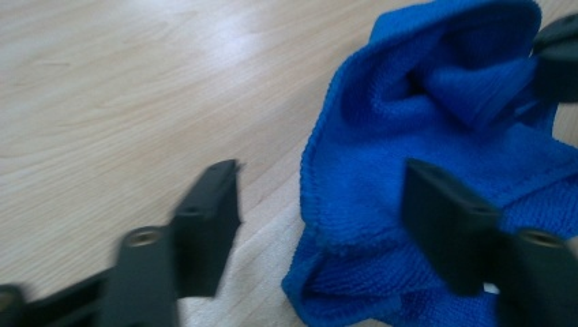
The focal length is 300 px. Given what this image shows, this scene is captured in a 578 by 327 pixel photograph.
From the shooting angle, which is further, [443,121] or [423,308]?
[443,121]

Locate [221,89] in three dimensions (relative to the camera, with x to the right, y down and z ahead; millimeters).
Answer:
(-44, -48, 190)

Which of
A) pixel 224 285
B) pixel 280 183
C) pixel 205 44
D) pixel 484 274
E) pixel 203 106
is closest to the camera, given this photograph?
pixel 484 274

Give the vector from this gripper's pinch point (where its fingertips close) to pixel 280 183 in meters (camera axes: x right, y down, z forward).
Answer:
(-0.014, 0.003, 0.041)

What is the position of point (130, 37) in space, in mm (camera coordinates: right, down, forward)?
(-116, -92, 214)

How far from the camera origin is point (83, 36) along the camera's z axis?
8.39 inches

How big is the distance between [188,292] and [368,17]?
0.249 meters

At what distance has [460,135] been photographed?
16.3cm

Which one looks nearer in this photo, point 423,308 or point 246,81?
point 423,308

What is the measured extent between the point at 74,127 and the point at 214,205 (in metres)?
0.146

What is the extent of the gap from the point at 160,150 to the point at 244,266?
8.0 centimetres

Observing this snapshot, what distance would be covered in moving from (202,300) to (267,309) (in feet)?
0.091

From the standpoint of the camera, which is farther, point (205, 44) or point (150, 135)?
point (205, 44)

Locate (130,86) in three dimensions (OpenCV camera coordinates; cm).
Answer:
(-10.2, -4.9, 18.7)

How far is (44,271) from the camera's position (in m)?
0.126

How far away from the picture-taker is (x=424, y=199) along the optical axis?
80mm

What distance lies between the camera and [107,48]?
207mm

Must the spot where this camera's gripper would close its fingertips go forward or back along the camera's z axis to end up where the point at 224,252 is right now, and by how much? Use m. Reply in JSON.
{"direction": "back", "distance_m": 0.037}

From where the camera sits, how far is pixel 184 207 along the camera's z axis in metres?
0.070

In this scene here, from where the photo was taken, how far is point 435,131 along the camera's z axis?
6.52 inches

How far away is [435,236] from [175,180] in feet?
0.407

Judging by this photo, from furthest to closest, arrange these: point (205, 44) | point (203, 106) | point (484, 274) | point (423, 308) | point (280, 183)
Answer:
point (205, 44), point (203, 106), point (280, 183), point (423, 308), point (484, 274)

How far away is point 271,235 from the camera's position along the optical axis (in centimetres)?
14.0

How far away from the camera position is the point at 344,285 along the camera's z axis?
11.2cm

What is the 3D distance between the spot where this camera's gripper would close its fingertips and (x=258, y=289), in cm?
5.3

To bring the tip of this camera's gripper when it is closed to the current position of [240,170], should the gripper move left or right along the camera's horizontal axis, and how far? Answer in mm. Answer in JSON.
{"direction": "left", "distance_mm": 36}

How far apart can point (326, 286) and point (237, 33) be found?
0.626ft
